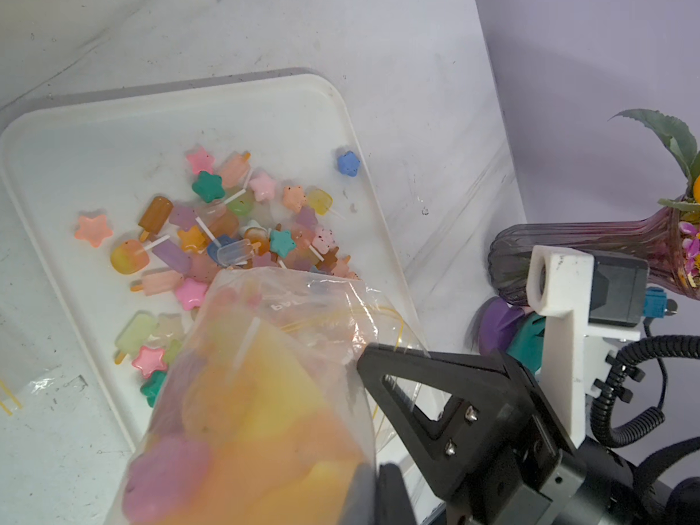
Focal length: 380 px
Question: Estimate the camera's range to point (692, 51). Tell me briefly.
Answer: It's 0.410 meters away.

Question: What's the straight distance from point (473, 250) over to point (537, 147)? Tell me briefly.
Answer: 0.226 meters or so.

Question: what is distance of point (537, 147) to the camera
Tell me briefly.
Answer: Somewhere near 0.586 meters.

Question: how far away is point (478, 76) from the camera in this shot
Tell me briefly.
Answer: Roughly 0.525 meters.

